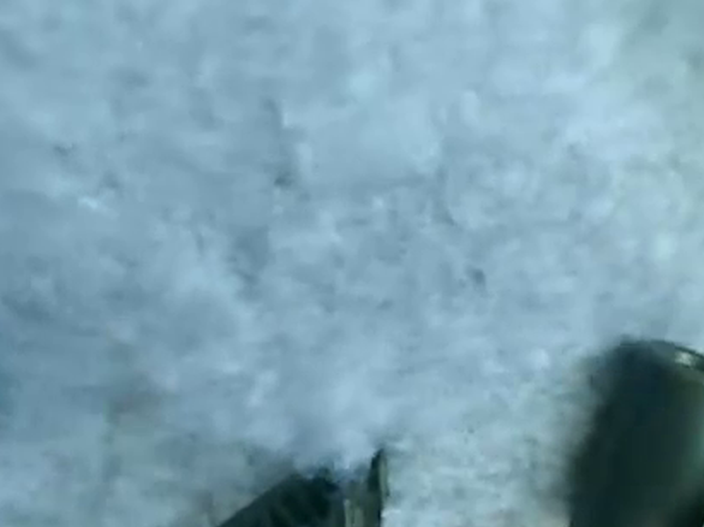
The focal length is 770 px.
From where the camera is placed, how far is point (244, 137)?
0.354ft

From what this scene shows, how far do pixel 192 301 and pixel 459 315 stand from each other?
0.129ft

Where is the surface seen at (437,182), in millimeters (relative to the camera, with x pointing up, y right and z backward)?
(12, 12, -110)

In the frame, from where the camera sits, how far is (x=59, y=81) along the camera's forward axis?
4.16 inches

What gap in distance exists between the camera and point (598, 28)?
0.106m

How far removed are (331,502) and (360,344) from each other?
0.93 inches

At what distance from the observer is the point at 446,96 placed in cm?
10.7

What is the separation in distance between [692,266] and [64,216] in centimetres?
9.1

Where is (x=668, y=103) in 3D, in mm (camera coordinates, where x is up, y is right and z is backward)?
(23, 45, -108)

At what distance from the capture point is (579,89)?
108 millimetres

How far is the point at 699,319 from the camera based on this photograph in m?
0.116

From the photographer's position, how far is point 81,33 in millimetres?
104

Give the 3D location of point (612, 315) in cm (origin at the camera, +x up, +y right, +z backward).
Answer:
(-0.8, 4.0, -11.6)

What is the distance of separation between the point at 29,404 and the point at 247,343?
33 mm

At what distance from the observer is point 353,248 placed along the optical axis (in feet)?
0.368

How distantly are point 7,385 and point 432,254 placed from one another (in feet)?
0.212

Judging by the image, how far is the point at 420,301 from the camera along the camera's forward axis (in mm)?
115

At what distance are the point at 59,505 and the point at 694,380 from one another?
9.7cm
